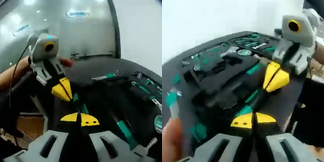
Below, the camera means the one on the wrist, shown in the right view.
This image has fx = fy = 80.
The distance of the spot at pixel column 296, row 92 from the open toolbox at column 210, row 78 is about 9.4 inches.
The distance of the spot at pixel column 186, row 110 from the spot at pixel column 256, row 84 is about 6.8 inches.
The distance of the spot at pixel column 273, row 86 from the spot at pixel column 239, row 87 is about 3.1 inches.
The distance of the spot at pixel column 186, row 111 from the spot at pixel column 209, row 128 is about 2.6 inches.
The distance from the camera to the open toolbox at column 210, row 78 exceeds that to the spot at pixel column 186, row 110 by 2.6 inches.
